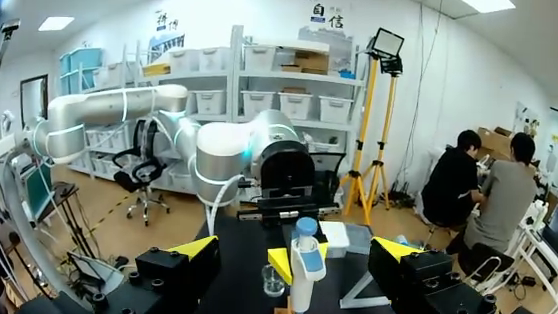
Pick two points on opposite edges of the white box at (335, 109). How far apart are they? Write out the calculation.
True size ≈ 25.9 cm
Edge pixels: (320, 108), (349, 111)
Apparent size = √((349 - 320)² + (111 - 108)²) = 29 px
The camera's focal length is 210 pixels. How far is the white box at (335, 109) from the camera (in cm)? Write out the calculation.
Distance = focal length × true size / apparent size = 210 × 25.9 / 29 = 187.6 cm
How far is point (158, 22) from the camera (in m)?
1.847
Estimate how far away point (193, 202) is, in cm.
213.7
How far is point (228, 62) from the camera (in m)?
1.641
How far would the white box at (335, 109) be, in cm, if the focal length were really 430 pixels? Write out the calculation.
Distance = focal length × true size / apparent size = 430 × 25.9 / 29 = 384.0 cm
